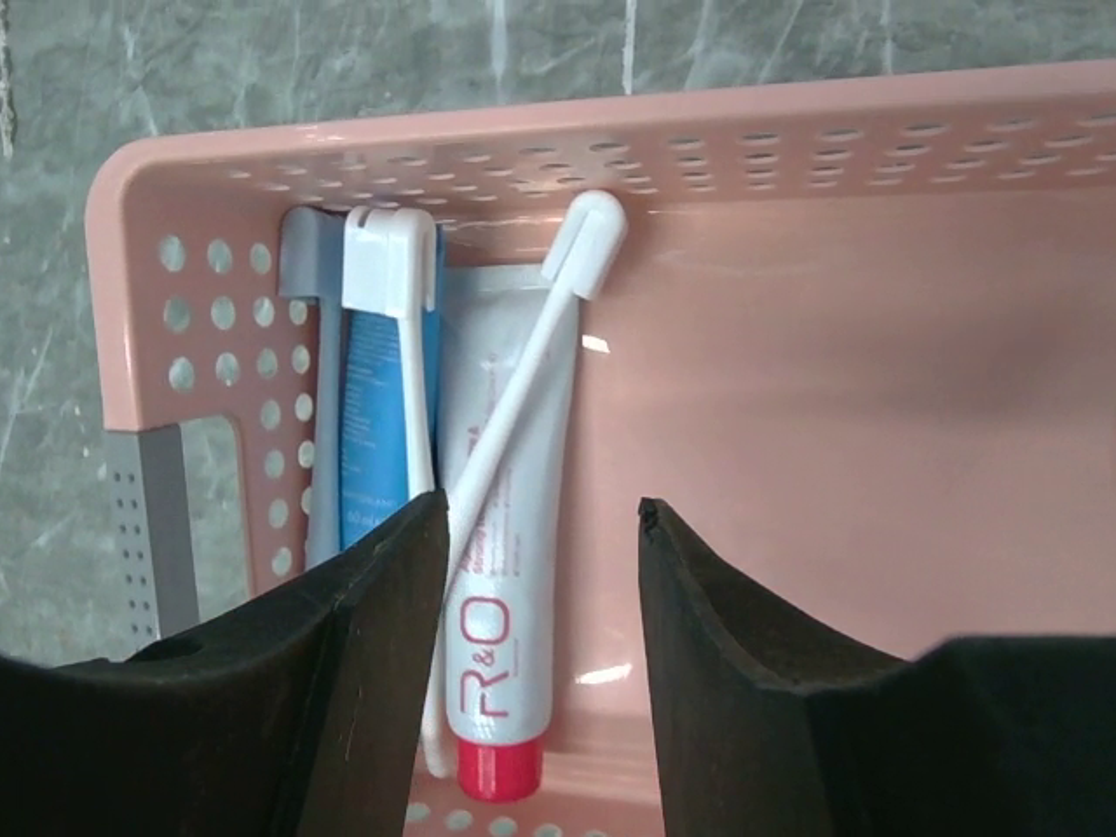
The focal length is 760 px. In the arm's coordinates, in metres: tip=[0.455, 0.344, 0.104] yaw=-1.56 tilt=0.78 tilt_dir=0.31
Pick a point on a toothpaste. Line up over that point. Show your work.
Toothpaste: at (504, 523)
Spot straight below the gripper: (628, 441)
Gap right in the image ≈ -0.031 m
Gap up in the image ≈ -0.022 m
Image right, in the arm's axes = (cos(yaw), sin(yaw)) = (cos(-1.56), sin(-1.56)) = (0.011, -1.000)
Image up, in the arm's axes = (-sin(yaw), cos(yaw)) = (1.000, 0.011)
Move = gap right × image right + gap up × image up = -0.031 × (0.011, -1.000) + (-0.022) × (1.000, 0.011) = (-0.022, 0.031) m
Target = tip + move = (0.455, 0.344) + (-0.022, 0.031) = (0.433, 0.375) m
Length of the move = √((-0.022)² + 0.031²) = 0.038 m
Lined up before the move (within 0.02 m)? 0.038 ≥ 0.02, so no
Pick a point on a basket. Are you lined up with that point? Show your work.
Basket: at (949, 400)
Spot straight below the gripper: (628, 441)
Gap right in the image ≈ 0.089 m
Gap up in the image ≈ 0.015 m
Image right, in the arm's axes = (cos(yaw), sin(yaw)) = (cos(-1.56), sin(-1.56)) = (0.011, -1.000)
Image up, in the arm's axes = (-sin(yaw), cos(yaw)) = (1.000, 0.011)
Move = gap right × image right + gap up × image up = 0.089 × (0.011, -1.000) + 0.015 × (1.000, 0.011) = (0.016, -0.089) m
Target = tip + move = (0.455, 0.344) + (0.016, -0.089) = (0.471, 0.255) m
Length of the move = √(0.016² + (-0.089)²) = 0.090 m
Lined up (within 0.02 m)? 0.090 ≥ 0.02, so no
